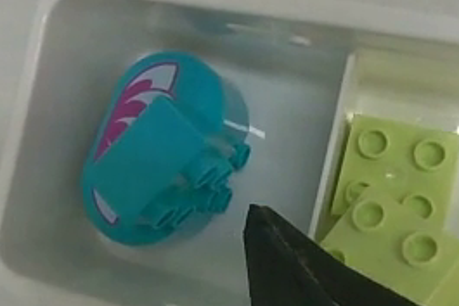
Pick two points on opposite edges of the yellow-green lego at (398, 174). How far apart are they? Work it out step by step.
True size ~ 3.2 cm
Edge pixels: (341, 163), (453, 185)
Apparent size = sqrt((453 - 341)**2 + (185 - 163)**2) = 114 px
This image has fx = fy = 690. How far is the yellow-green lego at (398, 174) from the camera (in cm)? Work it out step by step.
Distance from the camera = focal length * true size / apparent size = 690 * 3.2 / 114 = 19.4 cm
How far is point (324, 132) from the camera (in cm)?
23.0
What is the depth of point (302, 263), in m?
0.107
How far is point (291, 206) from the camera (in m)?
0.231
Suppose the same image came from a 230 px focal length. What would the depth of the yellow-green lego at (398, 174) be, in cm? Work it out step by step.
Distance from the camera = focal length * true size / apparent size = 230 * 3.2 / 114 = 6.5 cm
